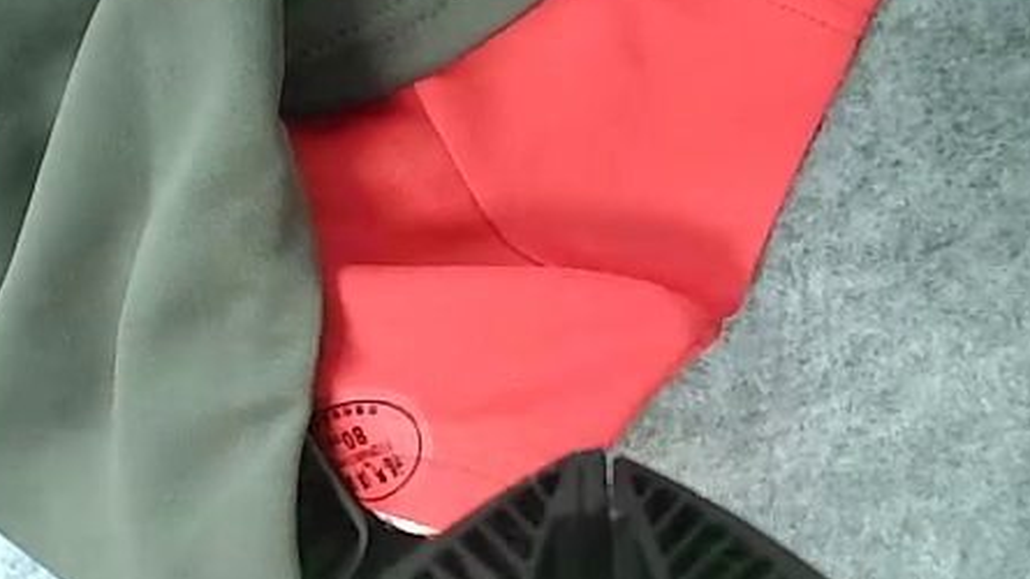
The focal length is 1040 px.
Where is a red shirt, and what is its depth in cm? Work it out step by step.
Position in the image: (607, 186)
Edge pixels: (322, 361), (855, 48)
Size in the image = √((855 - 322)² + (361 - 48)²) = 618 px
Real size ≈ 13.4 cm
Depth = focal length · real size / size in the image = 1040 · 13.4 / 618 = 22.6 cm
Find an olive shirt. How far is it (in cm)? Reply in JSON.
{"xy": [144, 91], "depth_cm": 20.1}
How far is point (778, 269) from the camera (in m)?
0.249
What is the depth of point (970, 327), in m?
0.244
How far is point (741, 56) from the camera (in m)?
0.236
